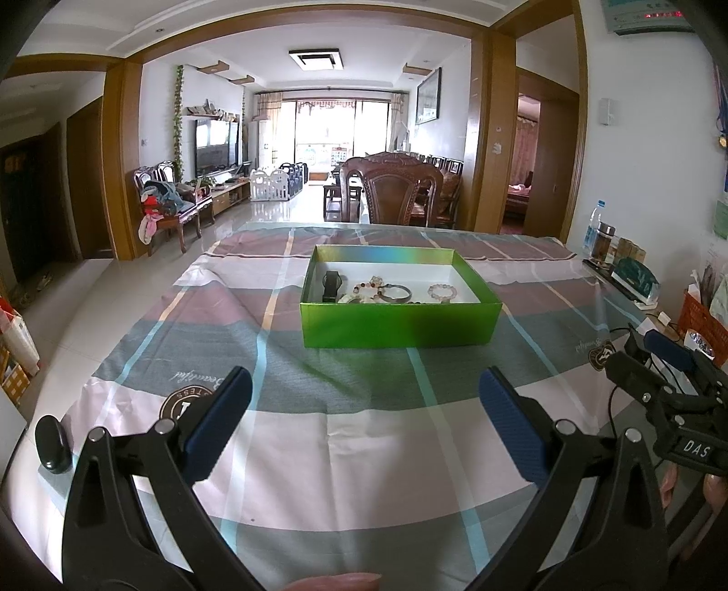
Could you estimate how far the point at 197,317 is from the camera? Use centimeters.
40.6 centimeters
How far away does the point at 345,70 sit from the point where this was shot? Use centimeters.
393.4 centimeters
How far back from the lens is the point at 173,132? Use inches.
106.9 inches
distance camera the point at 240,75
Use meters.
3.500 meters
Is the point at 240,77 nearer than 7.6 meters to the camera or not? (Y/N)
Y
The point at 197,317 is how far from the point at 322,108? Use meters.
5.986 meters
